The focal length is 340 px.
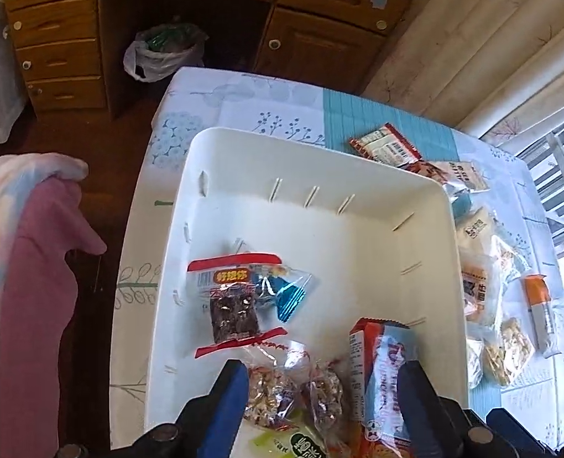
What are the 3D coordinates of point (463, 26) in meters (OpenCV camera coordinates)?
(0.350, -0.439, 0.542)

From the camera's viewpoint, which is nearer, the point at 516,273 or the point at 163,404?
the point at 163,404

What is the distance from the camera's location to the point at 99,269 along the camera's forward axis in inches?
34.76

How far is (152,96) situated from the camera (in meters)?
1.195

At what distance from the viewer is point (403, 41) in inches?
31.06

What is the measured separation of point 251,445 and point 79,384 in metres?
0.736

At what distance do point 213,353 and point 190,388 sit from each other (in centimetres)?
3.7

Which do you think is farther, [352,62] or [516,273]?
[352,62]

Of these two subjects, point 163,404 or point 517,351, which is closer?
point 163,404

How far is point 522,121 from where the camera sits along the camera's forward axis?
46.3cm

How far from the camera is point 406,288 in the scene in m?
0.343

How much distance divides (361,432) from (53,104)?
4.439 feet

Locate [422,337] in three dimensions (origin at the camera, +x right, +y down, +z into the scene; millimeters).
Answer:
(135, 102, 296)

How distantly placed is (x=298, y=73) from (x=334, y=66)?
113 millimetres

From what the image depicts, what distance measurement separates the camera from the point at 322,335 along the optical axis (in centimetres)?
30.6

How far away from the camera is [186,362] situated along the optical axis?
265 millimetres

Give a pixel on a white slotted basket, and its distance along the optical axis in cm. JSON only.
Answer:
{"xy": [376, 240], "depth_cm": 36.8}

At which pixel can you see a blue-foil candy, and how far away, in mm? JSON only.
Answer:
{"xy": [288, 290], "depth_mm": 298}

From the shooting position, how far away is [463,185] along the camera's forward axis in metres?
0.377

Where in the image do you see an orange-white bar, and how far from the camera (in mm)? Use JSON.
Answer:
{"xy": [539, 312], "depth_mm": 383}
